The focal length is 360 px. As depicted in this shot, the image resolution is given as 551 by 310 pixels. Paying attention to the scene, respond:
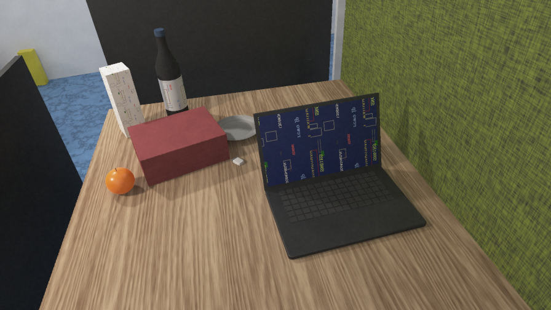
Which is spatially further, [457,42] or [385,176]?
[385,176]

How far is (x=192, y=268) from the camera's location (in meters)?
0.760

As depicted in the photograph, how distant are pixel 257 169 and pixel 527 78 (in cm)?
64.9

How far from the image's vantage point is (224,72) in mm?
1563

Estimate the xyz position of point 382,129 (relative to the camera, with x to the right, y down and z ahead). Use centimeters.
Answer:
(34.1, -8.1, 115.1)

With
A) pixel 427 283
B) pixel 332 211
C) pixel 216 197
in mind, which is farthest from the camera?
pixel 216 197

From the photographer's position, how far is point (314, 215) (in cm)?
84.8

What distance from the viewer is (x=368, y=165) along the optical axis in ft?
3.198

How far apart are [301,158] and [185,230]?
13.09 inches

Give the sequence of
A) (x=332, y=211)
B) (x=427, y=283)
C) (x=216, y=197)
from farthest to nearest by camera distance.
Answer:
(x=216, y=197) > (x=332, y=211) > (x=427, y=283)

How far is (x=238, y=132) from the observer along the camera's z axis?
1.165 meters

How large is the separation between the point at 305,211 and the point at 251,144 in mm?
339

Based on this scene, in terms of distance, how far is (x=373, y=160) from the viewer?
97.4 cm

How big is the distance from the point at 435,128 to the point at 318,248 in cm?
40.3

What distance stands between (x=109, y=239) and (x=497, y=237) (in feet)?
2.723

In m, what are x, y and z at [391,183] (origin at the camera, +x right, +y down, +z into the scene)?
(0.297, 0.073, 0.927)

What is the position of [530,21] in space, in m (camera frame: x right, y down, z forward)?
(0.401, -0.210, 0.569)

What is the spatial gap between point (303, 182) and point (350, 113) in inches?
8.46

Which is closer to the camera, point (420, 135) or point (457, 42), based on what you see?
point (457, 42)

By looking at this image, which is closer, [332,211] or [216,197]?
[332,211]

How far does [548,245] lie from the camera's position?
23.59 inches

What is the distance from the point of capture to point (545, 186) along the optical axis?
58.9cm

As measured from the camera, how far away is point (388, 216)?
836 millimetres
